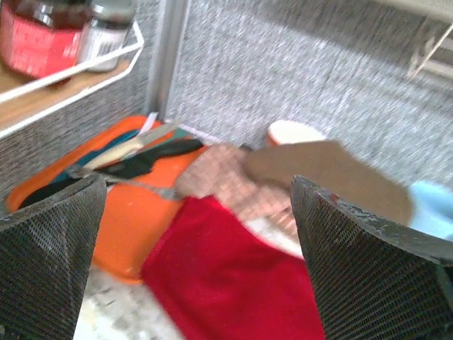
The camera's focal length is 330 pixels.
Suppose I mirror this picture across its vertical axis. Would the orange tray @ (137, 216) then appear on the left or right?
right
If this photo were rotated a quarter turn clockwise, which part would the orange tray @ (137, 216) end up in, bottom or top?
top
